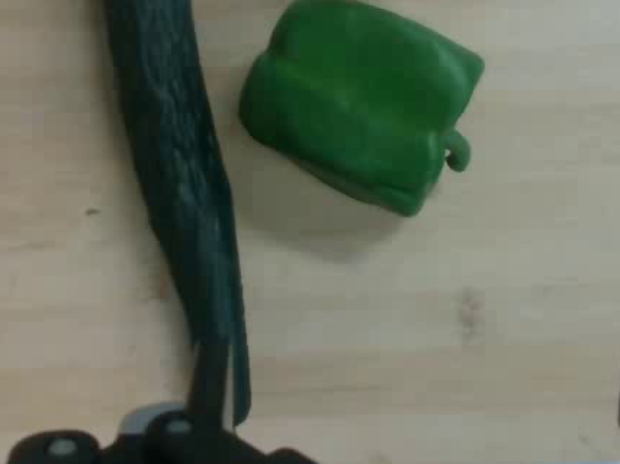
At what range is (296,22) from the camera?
27.9 centimetres

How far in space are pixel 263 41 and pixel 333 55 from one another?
0.053m

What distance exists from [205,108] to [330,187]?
5.6 centimetres

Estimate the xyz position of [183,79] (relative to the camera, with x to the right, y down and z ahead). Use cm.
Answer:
(-4.3, -5.3, 29.8)

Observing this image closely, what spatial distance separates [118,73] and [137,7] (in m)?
0.026

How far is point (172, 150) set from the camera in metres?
0.297

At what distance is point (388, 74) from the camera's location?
10.92 inches

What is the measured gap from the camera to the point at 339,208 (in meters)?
0.328

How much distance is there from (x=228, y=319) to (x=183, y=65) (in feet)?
0.297

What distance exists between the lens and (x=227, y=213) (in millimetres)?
311

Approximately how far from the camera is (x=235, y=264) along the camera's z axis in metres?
0.315

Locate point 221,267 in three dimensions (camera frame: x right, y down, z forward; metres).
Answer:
(-0.031, 0.013, 0.308)

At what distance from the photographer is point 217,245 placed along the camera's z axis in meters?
0.306

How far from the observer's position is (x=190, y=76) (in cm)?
30.0

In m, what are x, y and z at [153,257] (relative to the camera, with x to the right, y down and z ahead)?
(-0.059, 0.010, 0.331)

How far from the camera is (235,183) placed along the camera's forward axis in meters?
0.327

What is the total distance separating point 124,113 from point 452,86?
0.114 meters
